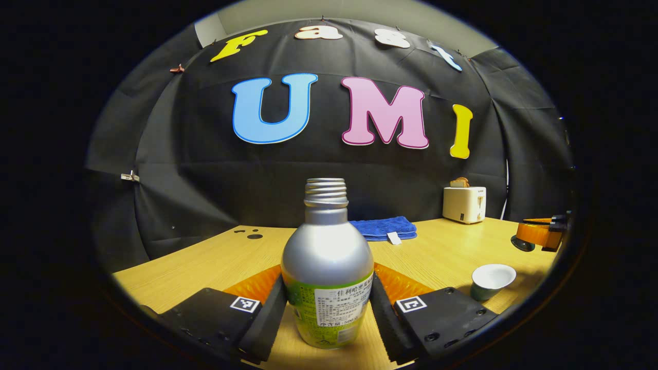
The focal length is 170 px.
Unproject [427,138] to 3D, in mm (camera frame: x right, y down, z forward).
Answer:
(410, -233, 560)

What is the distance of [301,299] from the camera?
83mm

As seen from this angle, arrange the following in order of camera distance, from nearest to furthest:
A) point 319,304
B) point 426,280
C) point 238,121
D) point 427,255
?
point 319,304
point 426,280
point 427,255
point 238,121

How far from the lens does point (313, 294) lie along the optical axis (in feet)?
0.258

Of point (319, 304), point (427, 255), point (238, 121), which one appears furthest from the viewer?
point (238, 121)

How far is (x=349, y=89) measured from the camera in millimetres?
505

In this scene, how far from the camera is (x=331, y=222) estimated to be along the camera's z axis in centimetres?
9.4

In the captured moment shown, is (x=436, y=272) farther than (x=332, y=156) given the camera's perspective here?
No

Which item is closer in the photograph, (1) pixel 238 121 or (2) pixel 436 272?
(2) pixel 436 272

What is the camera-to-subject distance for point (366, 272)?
0.287 feet

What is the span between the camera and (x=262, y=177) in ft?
1.849

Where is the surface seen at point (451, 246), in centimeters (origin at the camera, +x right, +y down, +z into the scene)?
(35.2, 18.9, 34.1)

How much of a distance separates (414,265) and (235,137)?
708 mm

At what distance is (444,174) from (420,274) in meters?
0.569

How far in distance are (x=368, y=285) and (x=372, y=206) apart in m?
0.552

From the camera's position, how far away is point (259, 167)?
21.78 inches

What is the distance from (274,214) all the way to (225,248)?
0.833 ft

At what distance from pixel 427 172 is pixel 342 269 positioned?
2.231 feet

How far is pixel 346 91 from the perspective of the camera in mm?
509

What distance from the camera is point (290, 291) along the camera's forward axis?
0.291 ft

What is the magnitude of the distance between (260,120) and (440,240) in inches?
30.04

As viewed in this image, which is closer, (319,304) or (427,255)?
(319,304)

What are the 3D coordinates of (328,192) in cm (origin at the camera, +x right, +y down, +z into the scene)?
(0.0, 0.3, 9.5)
